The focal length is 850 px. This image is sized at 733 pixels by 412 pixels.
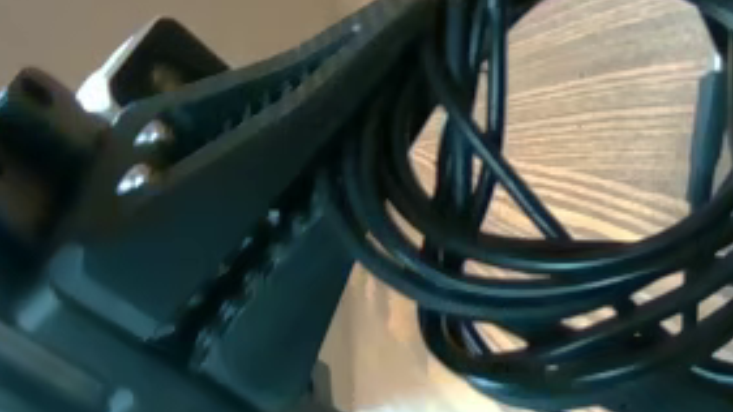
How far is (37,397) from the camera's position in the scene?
0.500 ft

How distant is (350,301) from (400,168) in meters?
0.725

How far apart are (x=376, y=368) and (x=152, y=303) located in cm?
61.1

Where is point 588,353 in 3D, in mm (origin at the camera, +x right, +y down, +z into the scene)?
(36, 24, 133)

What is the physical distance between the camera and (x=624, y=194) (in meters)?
0.269

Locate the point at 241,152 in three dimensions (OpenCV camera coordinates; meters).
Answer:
(-0.020, -0.009, 0.146)

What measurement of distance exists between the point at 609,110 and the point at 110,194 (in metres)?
0.179

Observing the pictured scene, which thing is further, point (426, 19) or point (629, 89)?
point (629, 89)

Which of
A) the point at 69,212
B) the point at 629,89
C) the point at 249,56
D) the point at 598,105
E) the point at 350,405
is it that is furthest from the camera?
the point at 350,405

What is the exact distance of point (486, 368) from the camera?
141mm

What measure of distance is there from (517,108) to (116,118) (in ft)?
0.694

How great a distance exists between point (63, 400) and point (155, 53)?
11.5 centimetres

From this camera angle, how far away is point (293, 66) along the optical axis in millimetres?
166

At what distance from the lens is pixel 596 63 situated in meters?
0.285

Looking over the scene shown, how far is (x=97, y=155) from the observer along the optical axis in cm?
17.6

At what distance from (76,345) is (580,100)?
20.5cm

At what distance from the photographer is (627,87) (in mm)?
264

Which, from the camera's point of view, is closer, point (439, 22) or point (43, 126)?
point (439, 22)

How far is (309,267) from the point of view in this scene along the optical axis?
153 mm

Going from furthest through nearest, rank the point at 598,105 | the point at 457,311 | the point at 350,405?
the point at 350,405, the point at 598,105, the point at 457,311

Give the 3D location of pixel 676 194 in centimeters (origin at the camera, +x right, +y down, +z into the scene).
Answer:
(9.1, -0.3, 23.7)

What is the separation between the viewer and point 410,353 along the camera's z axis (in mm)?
609

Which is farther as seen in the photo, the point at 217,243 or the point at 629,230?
the point at 629,230
